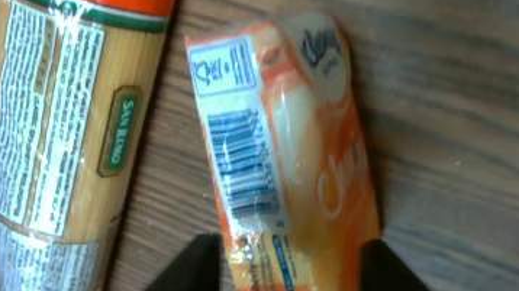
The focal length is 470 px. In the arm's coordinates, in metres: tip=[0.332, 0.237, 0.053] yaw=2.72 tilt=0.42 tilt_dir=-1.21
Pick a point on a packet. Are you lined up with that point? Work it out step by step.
Packet: pixel (268, 67)
Going straight down, the gripper lands at: (303, 241)
Error right in the image ≈ -0.009 m
Error up in the image ≈ 0.039 m
Image right, in the arm's axes = (cos(yaw), sin(yaw)) = (cos(2.72), sin(2.72)) = (-0.912, 0.409)
Image up, in the arm's axes = (-sin(yaw), cos(yaw)) = (-0.409, -0.912)
Move = error right · image right + error up · image up = -0.009 · (-0.912, 0.409) + 0.039 · (-0.409, -0.912) = (-0.008, -0.039) m
New position = tip + move = (0.332, 0.237) + (-0.008, -0.039) = (0.324, 0.198) m
Distance to move = √((-0.008)² + (-0.039)²) = 0.040 m
Lined up (within 0.02 m)? 0.040 ≥ 0.02, so no
